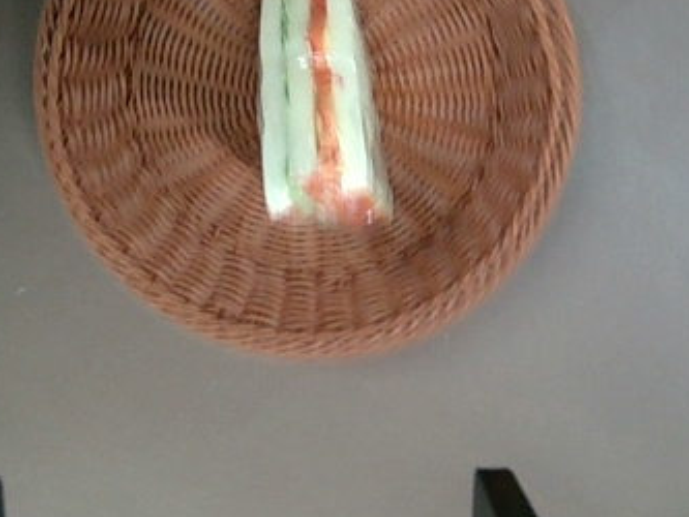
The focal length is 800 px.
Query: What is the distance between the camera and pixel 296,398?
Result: 54.4 cm.
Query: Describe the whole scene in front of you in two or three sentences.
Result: A round, brown woven basket sits on a plain grey surface, with its top cut off by the edge of my view. Inside it is what looks like a sandwich in clear wrapping, with pale layers and an orange-red filling. Dark parts, probably of my gripper, show at the bottom of the view.
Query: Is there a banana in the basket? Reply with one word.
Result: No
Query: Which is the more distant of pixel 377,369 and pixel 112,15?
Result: Pixel 377,369.
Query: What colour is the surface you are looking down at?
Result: Grey.
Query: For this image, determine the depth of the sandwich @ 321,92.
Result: 38.2 cm.
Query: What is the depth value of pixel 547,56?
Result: 41.0 cm.
